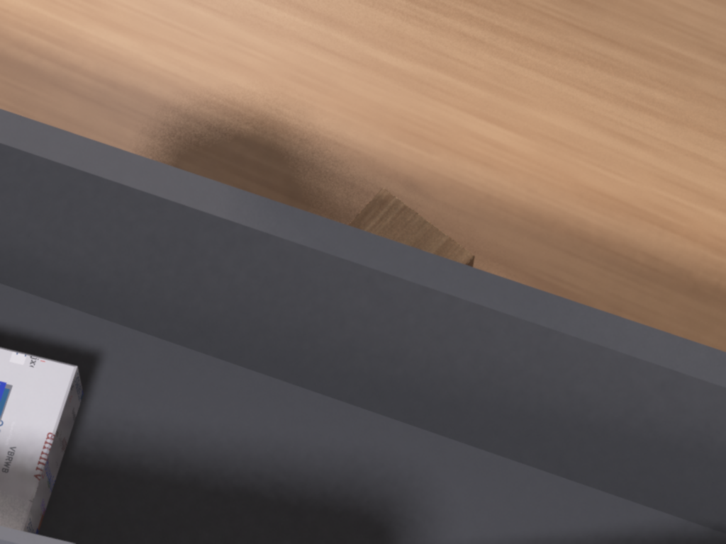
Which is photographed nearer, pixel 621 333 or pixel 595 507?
pixel 621 333

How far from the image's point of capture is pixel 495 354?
736 mm

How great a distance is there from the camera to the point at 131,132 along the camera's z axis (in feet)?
2.841

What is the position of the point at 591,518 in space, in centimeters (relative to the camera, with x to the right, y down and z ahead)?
(8.0, 8.6, 80.3)

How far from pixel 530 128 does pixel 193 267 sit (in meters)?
0.172

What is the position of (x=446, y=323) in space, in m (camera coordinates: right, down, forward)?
(0.026, 0.016, 0.729)

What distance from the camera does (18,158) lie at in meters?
0.732

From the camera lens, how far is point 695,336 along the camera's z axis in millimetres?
837

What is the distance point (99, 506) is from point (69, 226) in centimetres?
10.3

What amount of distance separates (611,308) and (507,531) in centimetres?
9.6

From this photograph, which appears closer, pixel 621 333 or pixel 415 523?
pixel 621 333

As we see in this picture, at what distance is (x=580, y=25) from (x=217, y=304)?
8.04 inches

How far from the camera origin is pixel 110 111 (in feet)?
2.852

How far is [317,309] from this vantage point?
755 mm

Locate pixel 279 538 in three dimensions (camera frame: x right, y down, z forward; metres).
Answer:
(-0.029, 0.093, 0.796)

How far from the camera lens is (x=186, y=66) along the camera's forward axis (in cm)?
87.9

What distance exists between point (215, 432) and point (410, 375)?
8.1 cm

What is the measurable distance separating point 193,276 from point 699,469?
18.0cm

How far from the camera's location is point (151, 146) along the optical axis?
864 mm

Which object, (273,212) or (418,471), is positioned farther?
(418,471)

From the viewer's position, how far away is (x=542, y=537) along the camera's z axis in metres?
0.799
